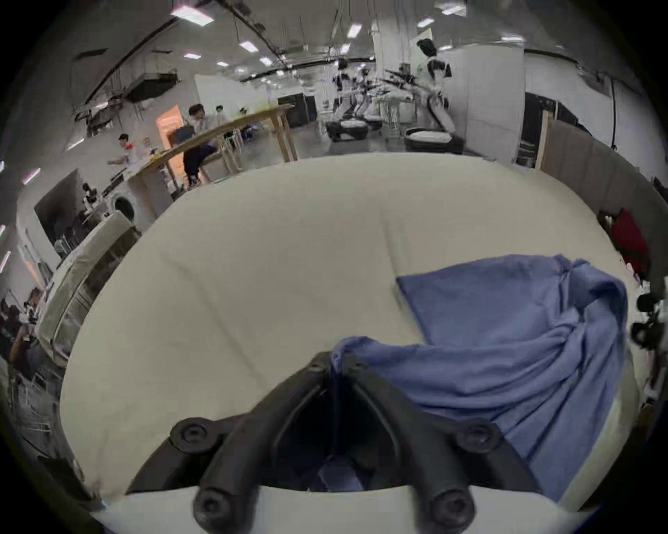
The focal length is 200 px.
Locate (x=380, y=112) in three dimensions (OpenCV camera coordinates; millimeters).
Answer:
(1017, -3468, 3435)

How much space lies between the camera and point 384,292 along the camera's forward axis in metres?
0.251

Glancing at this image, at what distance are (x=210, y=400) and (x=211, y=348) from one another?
0.225 ft

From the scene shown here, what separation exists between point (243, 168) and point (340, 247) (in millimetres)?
2949

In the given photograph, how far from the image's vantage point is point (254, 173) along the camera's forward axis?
2.225ft

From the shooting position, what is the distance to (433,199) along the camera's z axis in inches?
16.35

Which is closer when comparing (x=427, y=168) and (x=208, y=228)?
(x=208, y=228)

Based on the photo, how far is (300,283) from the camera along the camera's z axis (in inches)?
10.74

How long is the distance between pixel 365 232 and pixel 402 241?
6.7 centimetres

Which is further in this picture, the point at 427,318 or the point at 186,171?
the point at 186,171

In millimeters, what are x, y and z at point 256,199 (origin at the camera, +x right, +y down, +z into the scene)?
(-210, -185, 490)

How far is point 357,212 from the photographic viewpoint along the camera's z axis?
390 mm

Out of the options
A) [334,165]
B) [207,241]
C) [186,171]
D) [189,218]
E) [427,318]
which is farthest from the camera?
[186,171]

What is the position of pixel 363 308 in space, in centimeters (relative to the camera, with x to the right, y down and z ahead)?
(3.6, 5.1, 23.8)

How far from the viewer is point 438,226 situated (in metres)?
0.341

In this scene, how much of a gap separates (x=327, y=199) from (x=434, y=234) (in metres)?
0.249

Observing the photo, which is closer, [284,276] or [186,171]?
[284,276]

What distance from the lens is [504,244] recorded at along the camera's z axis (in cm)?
29.6

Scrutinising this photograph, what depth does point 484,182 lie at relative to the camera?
1.662 ft

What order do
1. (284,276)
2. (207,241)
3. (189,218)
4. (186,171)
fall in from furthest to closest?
(186,171) → (189,218) → (207,241) → (284,276)

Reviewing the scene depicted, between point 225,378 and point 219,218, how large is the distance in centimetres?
40.8

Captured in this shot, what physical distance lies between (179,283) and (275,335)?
24.0 cm

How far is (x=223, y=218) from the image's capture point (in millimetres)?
446
